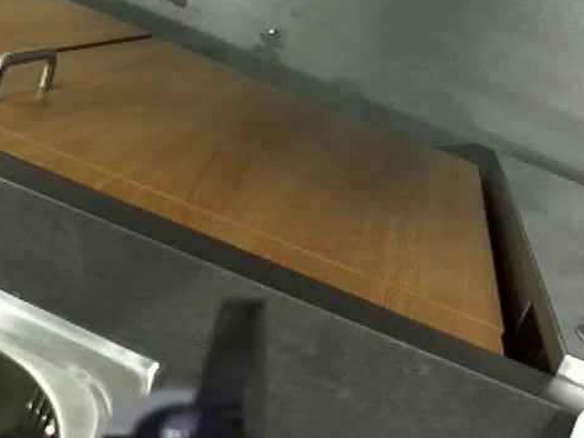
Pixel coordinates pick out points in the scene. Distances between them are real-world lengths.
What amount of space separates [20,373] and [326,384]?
260mm

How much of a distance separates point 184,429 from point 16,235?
38.7 cm

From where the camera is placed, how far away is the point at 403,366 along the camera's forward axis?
0.452 meters

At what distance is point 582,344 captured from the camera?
20.32 inches

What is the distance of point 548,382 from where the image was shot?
46.1cm

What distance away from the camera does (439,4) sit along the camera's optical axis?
4.230 feet

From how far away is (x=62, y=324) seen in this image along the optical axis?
1.582ft

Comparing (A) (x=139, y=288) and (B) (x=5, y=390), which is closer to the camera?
(A) (x=139, y=288)

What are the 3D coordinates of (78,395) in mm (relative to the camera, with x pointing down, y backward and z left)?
(94, -489, 113)

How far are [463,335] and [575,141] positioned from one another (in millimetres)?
821

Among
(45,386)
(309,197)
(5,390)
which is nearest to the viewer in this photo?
(45,386)

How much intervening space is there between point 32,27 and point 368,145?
1.282 feet

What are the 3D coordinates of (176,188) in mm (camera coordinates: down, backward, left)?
(-21, -653, 81)

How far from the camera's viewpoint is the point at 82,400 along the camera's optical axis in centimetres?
48.9

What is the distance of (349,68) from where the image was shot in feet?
4.375

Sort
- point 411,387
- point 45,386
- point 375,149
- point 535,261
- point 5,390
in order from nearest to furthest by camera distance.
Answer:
point 411,387
point 45,386
point 5,390
point 535,261
point 375,149

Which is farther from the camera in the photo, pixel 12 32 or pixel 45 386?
pixel 12 32

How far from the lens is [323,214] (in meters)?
0.713

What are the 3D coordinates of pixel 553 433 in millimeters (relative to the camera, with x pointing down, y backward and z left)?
(109, -448, -132)

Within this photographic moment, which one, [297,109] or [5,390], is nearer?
[5,390]

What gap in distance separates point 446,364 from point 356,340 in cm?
4.6

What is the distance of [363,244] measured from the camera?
675 millimetres

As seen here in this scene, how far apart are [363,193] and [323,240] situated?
19.9cm
